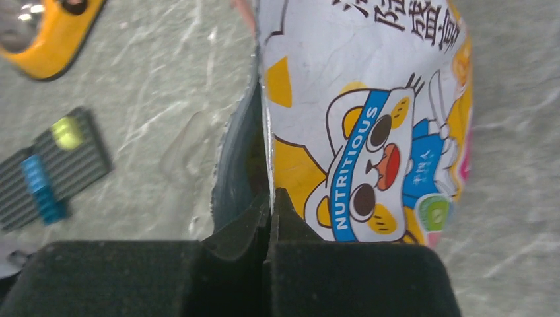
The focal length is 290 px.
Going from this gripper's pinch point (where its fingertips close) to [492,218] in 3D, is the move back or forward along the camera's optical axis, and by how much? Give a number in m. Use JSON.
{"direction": "forward", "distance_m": 0.190}

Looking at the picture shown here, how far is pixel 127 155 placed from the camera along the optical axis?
1.614 feet

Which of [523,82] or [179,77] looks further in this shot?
[179,77]

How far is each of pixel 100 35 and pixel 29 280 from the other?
60.8 centimetres

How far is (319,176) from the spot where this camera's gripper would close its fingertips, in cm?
2.9

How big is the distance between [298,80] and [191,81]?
0.352 metres

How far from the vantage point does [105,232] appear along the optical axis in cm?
50.8

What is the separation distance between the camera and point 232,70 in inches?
17.05

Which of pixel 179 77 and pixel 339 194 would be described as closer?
pixel 339 194

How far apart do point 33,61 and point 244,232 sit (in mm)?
640

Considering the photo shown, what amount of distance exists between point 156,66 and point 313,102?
0.411 m

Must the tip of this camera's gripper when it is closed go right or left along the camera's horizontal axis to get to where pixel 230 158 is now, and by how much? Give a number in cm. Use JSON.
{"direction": "left", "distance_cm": 2.0}

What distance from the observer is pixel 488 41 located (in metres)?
0.338

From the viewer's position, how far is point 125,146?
1.617ft

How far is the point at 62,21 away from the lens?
48.4 centimetres

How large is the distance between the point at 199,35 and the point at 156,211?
29.4cm

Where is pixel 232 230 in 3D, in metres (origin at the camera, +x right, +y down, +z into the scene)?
(-0.016, 0.022, 0.087)

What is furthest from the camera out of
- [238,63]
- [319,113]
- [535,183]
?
[238,63]

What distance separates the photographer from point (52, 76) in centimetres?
53.7

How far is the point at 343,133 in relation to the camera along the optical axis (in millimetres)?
165

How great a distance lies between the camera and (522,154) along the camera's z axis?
330 mm

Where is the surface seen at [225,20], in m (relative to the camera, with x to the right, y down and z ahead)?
(-0.091, -0.209, 0.435)

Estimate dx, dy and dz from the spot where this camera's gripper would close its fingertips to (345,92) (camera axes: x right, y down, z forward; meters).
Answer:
(0.040, -0.055, 0.012)

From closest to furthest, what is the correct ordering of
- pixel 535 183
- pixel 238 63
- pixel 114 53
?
pixel 535 183 → pixel 238 63 → pixel 114 53

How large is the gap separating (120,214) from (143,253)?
54.7cm

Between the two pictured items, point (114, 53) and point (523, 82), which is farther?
point (114, 53)

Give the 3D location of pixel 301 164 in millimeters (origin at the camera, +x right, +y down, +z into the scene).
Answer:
(9, 4, 152)
